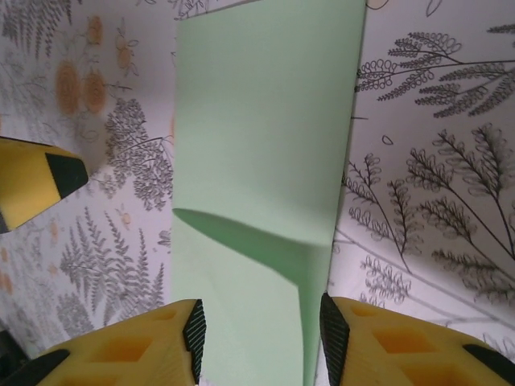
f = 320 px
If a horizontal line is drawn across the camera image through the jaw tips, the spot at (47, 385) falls below it.
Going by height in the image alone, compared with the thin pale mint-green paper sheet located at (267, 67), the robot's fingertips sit lower.
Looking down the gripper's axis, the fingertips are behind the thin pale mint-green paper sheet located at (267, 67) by 7.3 cm.
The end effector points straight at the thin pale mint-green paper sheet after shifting 0.3 cm right and 6.3 cm up.
